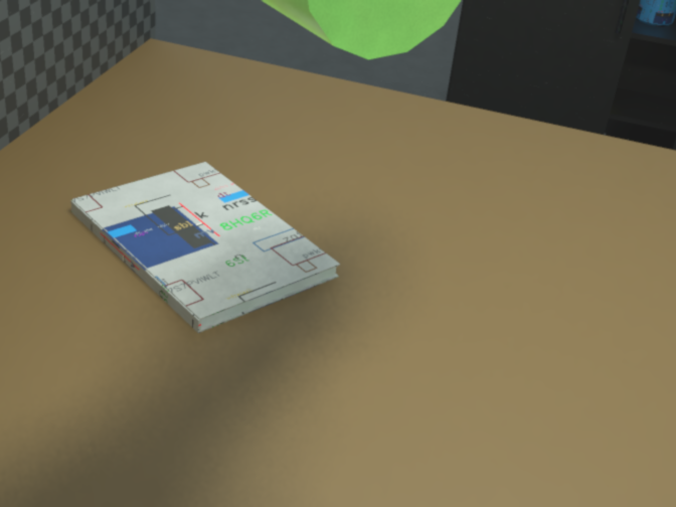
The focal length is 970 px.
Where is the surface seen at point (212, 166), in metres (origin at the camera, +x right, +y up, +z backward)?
(-0.108, 0.075, -0.844)

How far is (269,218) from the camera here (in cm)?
76.0

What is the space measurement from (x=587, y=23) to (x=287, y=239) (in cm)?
141.9

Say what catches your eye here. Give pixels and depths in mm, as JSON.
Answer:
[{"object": "book", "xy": [203, 243], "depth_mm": 722}]

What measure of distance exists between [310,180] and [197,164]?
9.6 centimetres

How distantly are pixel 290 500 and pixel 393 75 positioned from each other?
2.168 metres

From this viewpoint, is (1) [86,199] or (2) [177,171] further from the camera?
(2) [177,171]

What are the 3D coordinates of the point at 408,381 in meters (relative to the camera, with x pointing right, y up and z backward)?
(0.046, -0.083, -0.632)

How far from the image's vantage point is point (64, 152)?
2.754 ft

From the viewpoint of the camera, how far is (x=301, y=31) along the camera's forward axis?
9.227ft

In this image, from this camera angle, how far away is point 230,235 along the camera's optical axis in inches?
28.91

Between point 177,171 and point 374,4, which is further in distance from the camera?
point 177,171

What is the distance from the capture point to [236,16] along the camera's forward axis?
9.386 ft

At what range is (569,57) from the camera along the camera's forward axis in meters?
2.011

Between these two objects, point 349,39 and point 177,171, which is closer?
point 349,39

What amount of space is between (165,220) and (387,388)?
0.230 metres

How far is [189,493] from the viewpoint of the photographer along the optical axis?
0.538 metres

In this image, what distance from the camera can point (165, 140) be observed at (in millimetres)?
875
